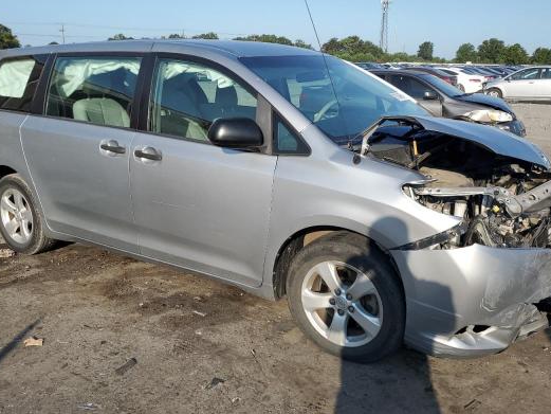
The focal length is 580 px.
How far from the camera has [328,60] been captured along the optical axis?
4.66m

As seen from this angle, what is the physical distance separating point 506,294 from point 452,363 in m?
0.70

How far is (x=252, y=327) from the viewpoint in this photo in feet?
13.1

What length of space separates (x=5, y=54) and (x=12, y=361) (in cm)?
302

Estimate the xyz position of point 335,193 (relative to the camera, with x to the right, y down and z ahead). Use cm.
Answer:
(35, -8, 335)

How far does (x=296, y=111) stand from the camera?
3.61 meters

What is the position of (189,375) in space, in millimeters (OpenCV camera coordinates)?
(-502, 986, 3398)

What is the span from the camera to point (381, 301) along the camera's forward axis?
3306mm

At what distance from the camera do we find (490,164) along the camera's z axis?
4009 millimetres

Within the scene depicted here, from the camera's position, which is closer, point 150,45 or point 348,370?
point 348,370

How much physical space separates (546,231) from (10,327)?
362 cm

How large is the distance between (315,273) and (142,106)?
1759 mm

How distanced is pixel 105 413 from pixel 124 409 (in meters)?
0.10

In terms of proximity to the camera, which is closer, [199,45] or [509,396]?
[509,396]

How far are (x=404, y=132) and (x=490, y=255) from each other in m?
1.34

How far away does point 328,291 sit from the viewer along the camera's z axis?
3.69 meters

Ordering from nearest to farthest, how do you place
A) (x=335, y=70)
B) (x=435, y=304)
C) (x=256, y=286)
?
(x=435, y=304) → (x=256, y=286) → (x=335, y=70)

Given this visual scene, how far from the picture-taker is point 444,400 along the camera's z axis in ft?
10.4

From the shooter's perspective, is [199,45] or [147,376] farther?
[199,45]

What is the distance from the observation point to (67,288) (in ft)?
15.3

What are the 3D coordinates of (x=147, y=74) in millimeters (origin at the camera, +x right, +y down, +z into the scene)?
(-918, -949, 4182)

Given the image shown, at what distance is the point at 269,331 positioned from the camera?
393cm

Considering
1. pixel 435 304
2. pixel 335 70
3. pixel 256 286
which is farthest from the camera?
pixel 335 70
